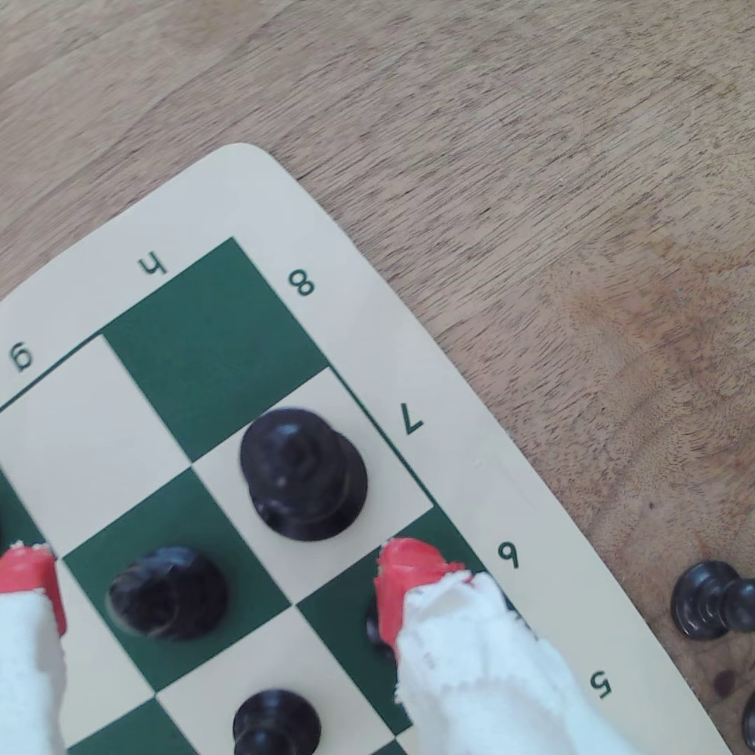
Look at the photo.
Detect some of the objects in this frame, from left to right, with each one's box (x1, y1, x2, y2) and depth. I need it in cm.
1. black chess pawn: [107, 546, 229, 640]; 16.3 cm
2. black chess pawn: [240, 408, 368, 541]; 16.5 cm

